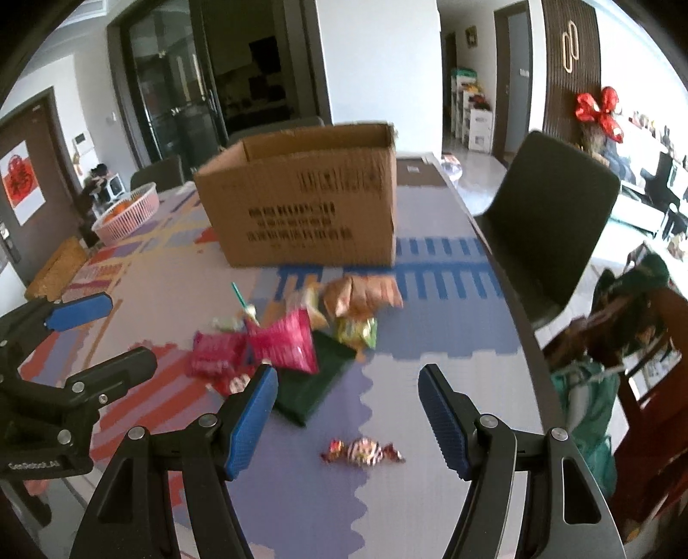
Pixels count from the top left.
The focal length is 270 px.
Q1. Which of the spot at pixel (237, 382) and the spot at pixel (536, 171) is the camera farther from?
A: the spot at pixel (237, 382) B: the spot at pixel (536, 171)
A1. B

Q2. Which of the spot at pixel (383, 514) and the spot at pixel (497, 203) is the camera farther from?
A: the spot at pixel (497, 203) B: the spot at pixel (383, 514)
A2. A

Q3. Which of the spot at pixel (268, 503) and the spot at pixel (390, 345) is the camera farther from?
A: the spot at pixel (390, 345) B: the spot at pixel (268, 503)
A3. A

Q4. In this picture, how far from the camera is the spot at pixel (324, 300)?
A: 0.282 meters B: 2.437 meters C: 1.187 meters D: 0.578 meters
A4. A

Q5. Distance of the spot at pixel (324, 300) relative to the spot at pixel (237, 382)?
A: 0.313 meters B: 0.197 meters C: 0.124 meters D: 0.495 meters
A5. C

